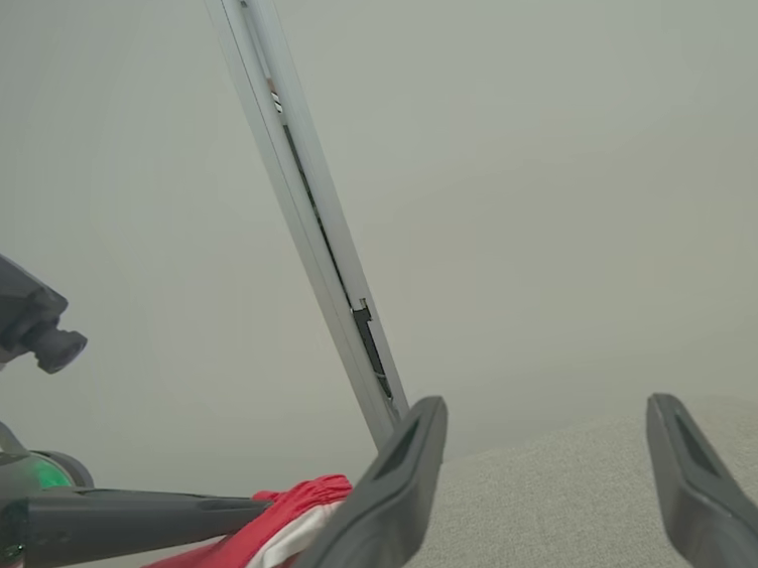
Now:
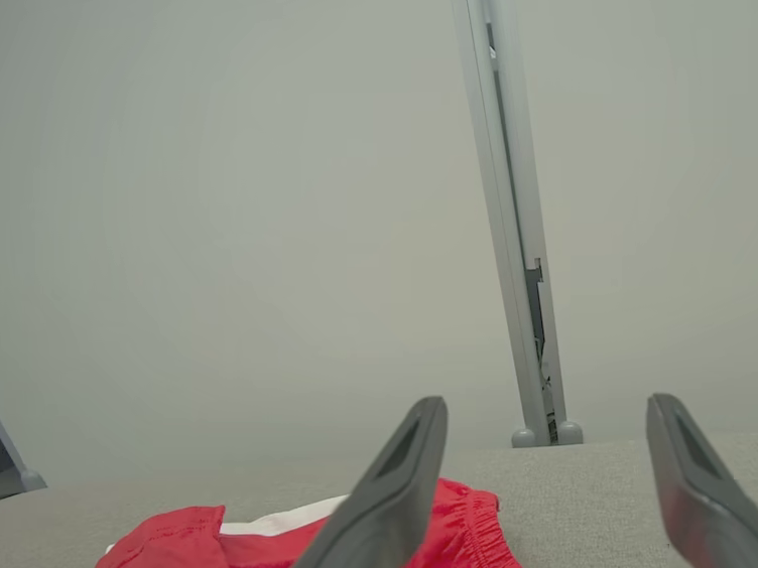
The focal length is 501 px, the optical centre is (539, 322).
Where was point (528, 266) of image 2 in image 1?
[355, 307]
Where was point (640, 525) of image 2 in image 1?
[463, 530]
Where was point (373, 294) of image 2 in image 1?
[190, 359]
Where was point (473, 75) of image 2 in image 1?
[264, 126]
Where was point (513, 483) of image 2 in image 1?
hidden
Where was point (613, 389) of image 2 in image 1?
[460, 409]
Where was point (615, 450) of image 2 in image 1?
[449, 468]
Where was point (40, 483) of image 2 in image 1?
out of view
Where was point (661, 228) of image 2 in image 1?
[477, 253]
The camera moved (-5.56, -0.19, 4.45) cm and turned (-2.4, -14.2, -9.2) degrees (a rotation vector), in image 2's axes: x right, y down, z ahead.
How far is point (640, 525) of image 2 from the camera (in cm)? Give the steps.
Same point in image 1: (463, 530)
Lens distortion: small
Corrected for the turn = (463, 530) rotated by (2.4, 14.2, 9.2) degrees = (558, 499)
Parallax in x = 558 - 640 = -82 px
Pixels from centre = 558 - 539 = 19 px
Depth = (focal length * move right - pixels from centre * move ahead) / parallax = (501 * (-5.56) - 19 * 4.45) / (-82) = (-2785.56 - 84.55) / (-82) = -2870.11 / (-82) = 35.0 cm
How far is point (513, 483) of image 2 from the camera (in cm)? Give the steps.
Same point in image 1: hidden, so can't triangulate
Estimated depth ~ 41.8 cm
